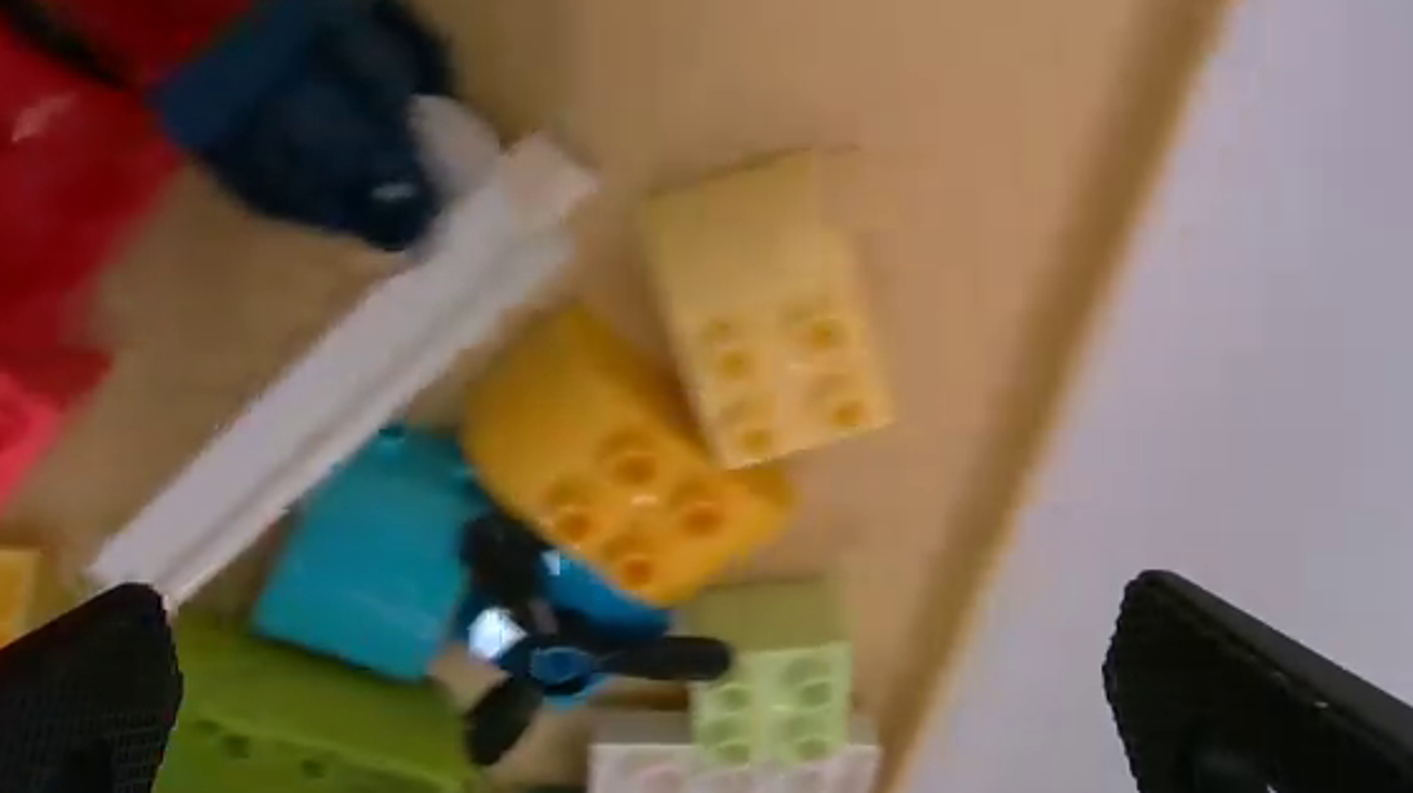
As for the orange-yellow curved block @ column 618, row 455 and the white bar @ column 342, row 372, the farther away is the orange-yellow curved block.
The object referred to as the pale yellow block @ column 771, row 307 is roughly 5.1 centimetres long.
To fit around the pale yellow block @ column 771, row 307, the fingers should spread 3.4 centimetres.
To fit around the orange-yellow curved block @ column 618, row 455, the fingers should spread 3.5 centimetres.
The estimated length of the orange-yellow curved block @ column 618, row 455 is 6.1 centimetres.
